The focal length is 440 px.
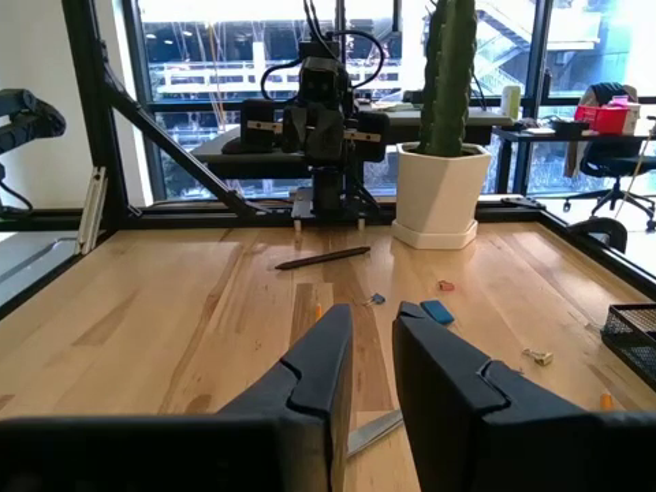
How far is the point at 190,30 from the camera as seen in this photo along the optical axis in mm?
3182

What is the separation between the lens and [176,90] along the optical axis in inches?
131.43

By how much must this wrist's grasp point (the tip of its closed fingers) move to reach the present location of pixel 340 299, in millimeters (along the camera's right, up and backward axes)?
(3, -44, -412)

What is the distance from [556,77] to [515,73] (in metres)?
0.329

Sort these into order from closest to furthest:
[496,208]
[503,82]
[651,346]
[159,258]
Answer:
[651,346] < [159,258] < [496,208] < [503,82]

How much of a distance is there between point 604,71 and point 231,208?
11.911 ft

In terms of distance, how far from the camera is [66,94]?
2842 millimetres

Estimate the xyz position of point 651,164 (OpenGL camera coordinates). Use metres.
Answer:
(2.387, 0.601, -3.212)

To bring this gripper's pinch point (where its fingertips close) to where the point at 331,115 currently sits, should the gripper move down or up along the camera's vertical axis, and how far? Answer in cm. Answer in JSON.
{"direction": "up", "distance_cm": 17.6}

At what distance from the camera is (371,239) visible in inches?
27.69

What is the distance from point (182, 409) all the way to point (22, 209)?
65.0 cm

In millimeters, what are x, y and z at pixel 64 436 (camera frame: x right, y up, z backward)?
(-20, -15, -34)

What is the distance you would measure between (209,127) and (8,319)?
3.145 m

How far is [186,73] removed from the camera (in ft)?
10.794

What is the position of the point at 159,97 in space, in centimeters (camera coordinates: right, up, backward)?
(-126.6, 111.4, -335.7)

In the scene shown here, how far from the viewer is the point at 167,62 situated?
10.716ft

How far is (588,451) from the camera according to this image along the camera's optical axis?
1.46 inches

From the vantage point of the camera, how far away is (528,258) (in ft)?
2.068

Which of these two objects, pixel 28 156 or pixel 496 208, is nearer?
pixel 496 208

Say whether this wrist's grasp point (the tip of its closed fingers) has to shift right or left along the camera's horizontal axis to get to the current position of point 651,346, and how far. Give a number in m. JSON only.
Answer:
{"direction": "right", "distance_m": 0.274}

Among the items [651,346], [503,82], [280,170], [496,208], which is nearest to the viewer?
[651,346]

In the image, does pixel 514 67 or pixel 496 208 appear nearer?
pixel 496 208

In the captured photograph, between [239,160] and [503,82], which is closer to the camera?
[239,160]

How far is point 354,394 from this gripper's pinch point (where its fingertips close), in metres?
0.278

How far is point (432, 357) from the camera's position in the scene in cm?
7.6

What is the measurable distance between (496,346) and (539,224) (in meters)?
0.423

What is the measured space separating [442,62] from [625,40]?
3565 mm
